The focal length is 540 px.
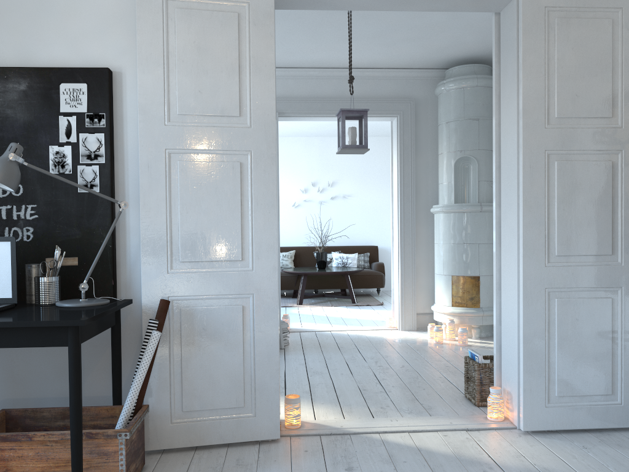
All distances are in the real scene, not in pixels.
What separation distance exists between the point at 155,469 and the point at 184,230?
111 centimetres

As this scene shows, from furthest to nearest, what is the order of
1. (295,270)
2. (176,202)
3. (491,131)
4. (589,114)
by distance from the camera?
(295,270)
(491,131)
(589,114)
(176,202)

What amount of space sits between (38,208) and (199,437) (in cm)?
139

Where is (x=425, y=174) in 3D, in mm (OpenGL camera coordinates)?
(1217, 783, -5947)

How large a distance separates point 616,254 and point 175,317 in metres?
2.30

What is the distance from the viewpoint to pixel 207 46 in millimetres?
2672

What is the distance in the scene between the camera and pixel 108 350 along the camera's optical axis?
9.19 feet

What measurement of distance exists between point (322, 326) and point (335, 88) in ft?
8.71

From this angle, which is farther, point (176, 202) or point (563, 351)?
point (563, 351)

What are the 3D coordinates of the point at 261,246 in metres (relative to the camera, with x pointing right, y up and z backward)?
(-0.27, 0.00, -2.75)

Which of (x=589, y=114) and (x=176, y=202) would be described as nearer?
(x=176, y=202)

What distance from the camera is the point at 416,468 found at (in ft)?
8.09

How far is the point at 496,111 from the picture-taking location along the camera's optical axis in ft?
10.4

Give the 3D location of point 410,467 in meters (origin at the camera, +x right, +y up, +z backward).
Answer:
(0.44, -1.01, -2.48)

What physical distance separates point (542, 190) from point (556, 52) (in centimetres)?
71

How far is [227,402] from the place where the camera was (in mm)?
2728

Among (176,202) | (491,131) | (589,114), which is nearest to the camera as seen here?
(176,202)

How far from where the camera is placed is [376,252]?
31.8 ft

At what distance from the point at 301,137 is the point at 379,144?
142 cm

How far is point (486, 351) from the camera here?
15.9 ft

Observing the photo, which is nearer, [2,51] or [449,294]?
[2,51]

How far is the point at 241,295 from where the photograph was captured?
2.73 meters

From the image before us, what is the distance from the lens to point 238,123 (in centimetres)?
272
